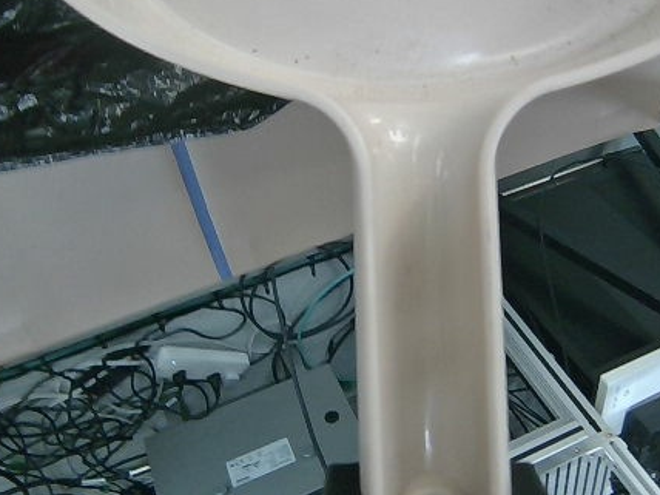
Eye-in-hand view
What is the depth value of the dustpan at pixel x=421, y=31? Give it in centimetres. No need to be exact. About 22 centimetres.
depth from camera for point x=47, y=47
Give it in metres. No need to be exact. About 0.44 metres.
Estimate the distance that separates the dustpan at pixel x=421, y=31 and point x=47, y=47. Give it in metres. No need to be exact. About 0.30 metres.
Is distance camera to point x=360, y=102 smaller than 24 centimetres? Yes.
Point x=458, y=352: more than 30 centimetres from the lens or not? No.
